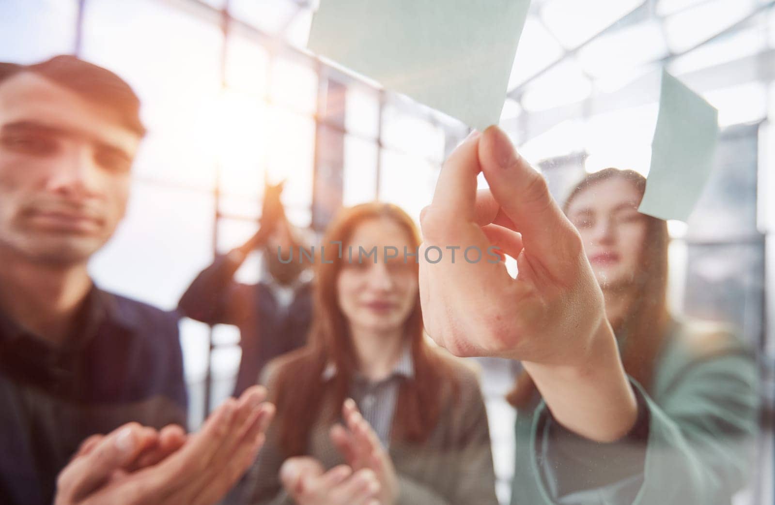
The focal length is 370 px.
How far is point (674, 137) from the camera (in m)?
0.374
